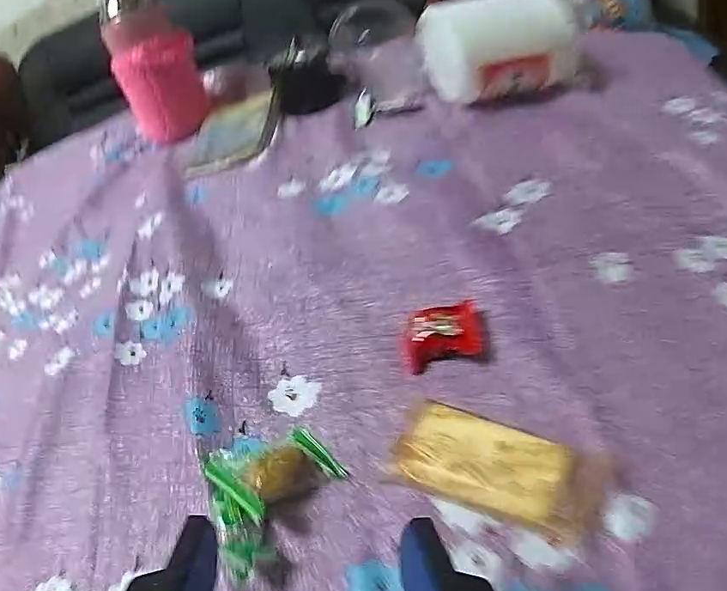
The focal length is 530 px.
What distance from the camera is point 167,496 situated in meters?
0.23

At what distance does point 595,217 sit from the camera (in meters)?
0.29

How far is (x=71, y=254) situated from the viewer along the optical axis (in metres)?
0.42

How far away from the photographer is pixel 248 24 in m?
1.25

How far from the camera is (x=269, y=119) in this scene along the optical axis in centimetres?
46.6

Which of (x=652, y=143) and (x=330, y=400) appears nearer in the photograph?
(x=330, y=400)

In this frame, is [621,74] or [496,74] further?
[621,74]

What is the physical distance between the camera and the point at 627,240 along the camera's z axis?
0.27 m

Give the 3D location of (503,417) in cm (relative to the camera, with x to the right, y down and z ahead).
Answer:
(6.2, 5.1, 22.0)

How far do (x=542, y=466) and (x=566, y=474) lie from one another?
0.01 metres

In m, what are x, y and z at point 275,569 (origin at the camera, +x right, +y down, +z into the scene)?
(-0.035, 0.111, 0.192)

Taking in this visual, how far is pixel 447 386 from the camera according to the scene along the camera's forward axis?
23.8cm

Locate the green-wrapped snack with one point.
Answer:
[267, 487]

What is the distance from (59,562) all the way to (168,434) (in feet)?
0.30

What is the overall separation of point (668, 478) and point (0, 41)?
218.9 centimetres

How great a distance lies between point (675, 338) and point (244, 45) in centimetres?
135.3

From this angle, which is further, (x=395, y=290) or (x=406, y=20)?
(x=406, y=20)

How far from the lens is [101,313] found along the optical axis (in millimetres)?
336
